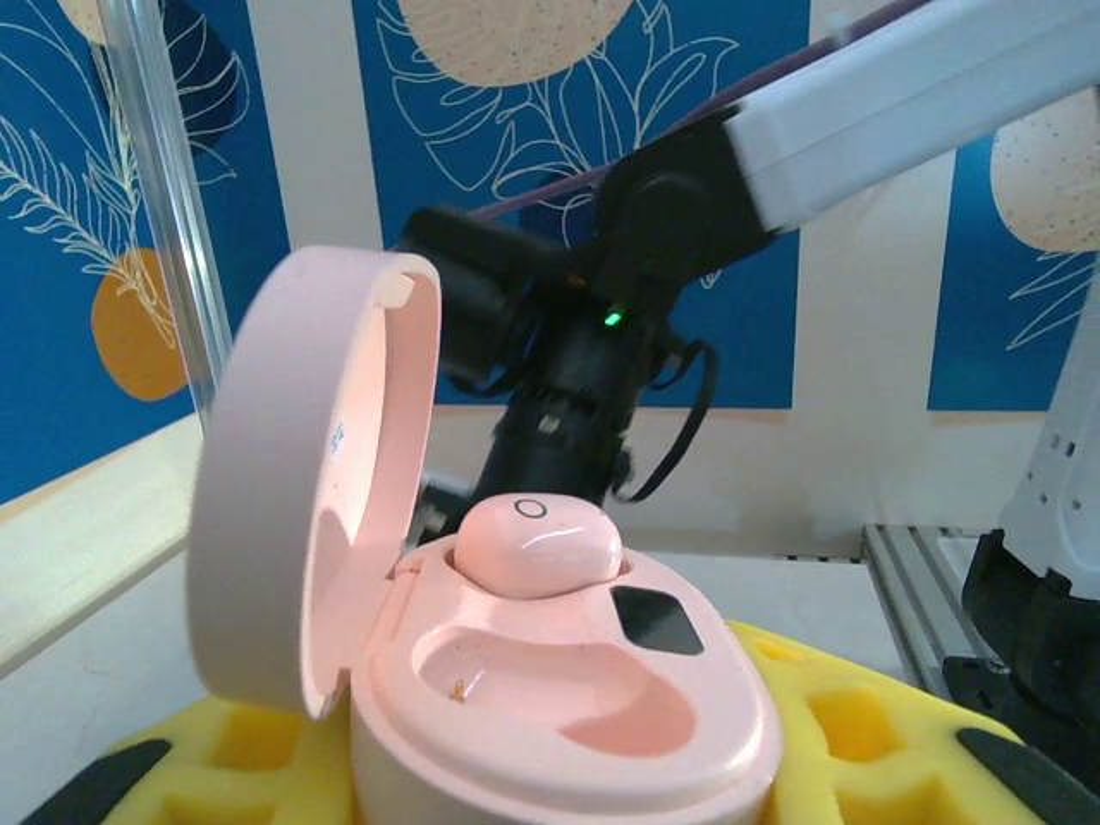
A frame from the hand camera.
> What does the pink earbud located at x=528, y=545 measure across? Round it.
roughly 2 centimetres
